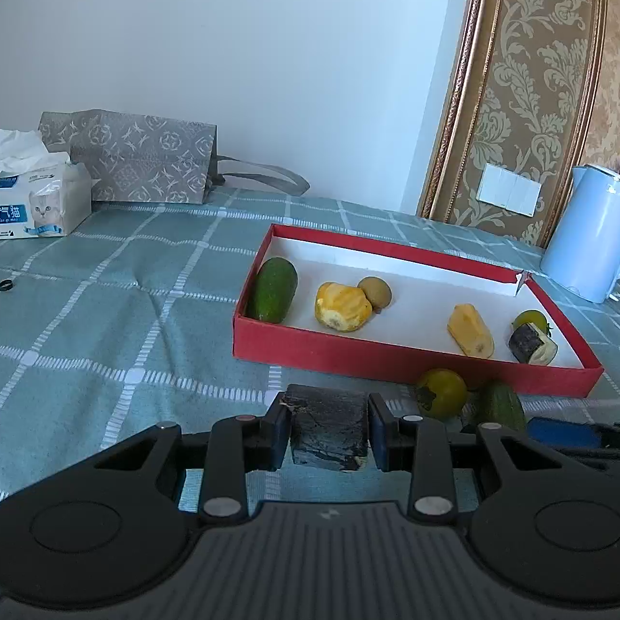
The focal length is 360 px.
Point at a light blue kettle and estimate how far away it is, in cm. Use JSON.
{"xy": [585, 255], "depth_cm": 50.3}
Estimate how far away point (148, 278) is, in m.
0.293
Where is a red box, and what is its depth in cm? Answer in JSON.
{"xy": [264, 342], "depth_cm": 22.5}
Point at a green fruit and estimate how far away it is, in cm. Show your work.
Location: (274, 286)
Edges: (253, 283), (293, 296)
Apparent size = √((293 - 253)² + (296 - 283)²) = 42 px
Real size ≈ 3.2 cm
Depth = focal length · real size / apparent size = 360 · 3.2 / 42 = 27.4 cm
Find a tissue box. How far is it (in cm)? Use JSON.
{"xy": [47, 201], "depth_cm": 29.8}
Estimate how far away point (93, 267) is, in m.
0.291
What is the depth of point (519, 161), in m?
0.693
